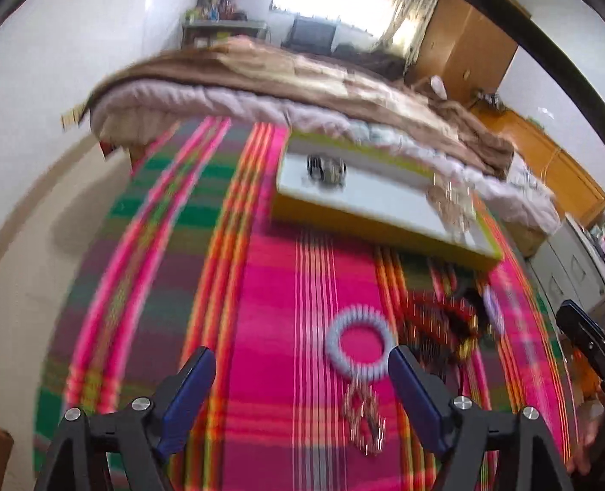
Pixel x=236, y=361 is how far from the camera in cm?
I'd say 14.4 centimeters.
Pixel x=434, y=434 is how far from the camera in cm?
I'd say 5.8 centimeters.
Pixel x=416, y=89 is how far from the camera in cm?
I'd say 169.1 centimeters.
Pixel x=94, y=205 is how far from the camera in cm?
I'd say 83.7 centimeters.
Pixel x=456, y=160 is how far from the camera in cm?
I'd say 76.7 centimeters.
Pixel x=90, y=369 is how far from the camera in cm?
I'd say 10.9 centimeters.
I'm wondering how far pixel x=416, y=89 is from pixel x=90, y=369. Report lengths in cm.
Close to 231.1 centimeters.
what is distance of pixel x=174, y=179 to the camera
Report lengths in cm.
Depth: 24.5 centimeters.
